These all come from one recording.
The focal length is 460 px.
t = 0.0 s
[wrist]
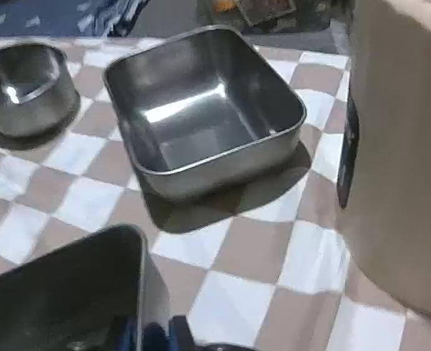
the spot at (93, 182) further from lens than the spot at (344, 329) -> yes
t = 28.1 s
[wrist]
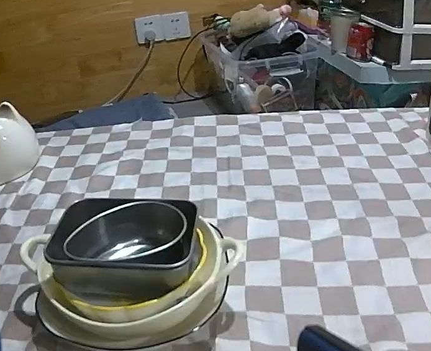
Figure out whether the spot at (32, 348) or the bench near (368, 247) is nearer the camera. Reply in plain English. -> the spot at (32, 348)
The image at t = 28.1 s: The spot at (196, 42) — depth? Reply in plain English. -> Somewhere near 138.0 centimetres.
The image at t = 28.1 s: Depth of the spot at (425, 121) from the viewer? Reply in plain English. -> Depth: 73.5 centimetres.
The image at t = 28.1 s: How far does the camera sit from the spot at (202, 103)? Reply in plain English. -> I'd say 138.0 centimetres.
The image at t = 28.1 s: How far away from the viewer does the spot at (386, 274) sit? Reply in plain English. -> I'd estimate 44.6 centimetres.
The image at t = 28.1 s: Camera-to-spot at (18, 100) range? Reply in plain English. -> Depth: 137.5 centimetres.
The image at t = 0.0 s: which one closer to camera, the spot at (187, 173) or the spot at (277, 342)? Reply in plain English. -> The spot at (277, 342) is closer to the camera.
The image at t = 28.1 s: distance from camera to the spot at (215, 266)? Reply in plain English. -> Its depth is about 36.5 centimetres.
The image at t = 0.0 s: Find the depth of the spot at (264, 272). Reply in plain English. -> That's 25.1 centimetres.
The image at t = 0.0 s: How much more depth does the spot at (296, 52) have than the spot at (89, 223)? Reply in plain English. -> My estimate is 10.1 centimetres.
